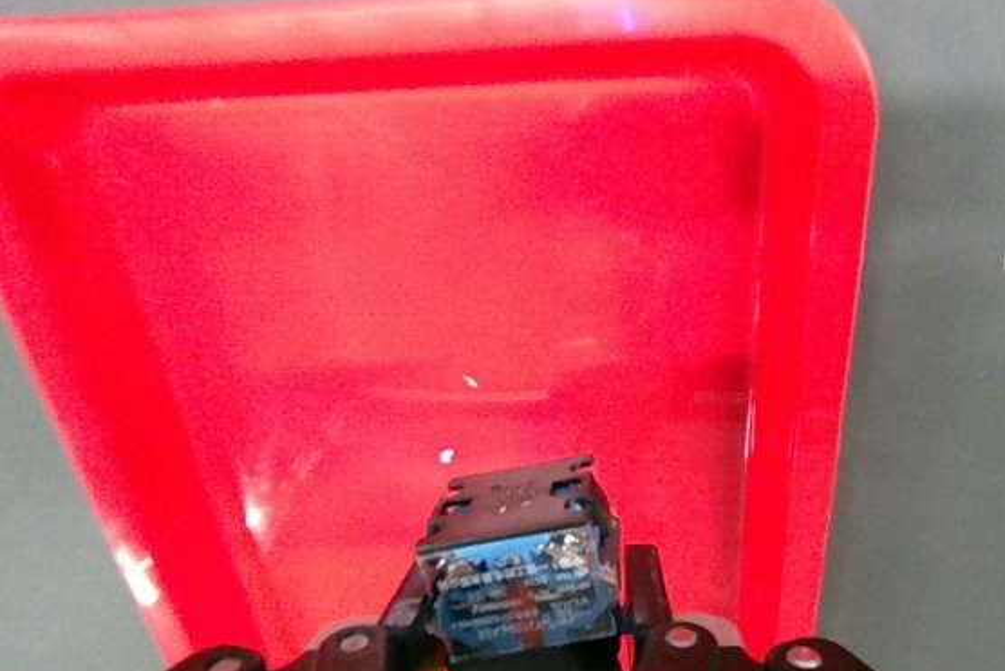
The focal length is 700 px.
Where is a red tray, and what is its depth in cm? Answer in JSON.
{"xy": [344, 255], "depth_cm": 23.7}
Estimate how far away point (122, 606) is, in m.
0.327
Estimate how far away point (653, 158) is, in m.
0.213
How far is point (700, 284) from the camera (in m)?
0.231
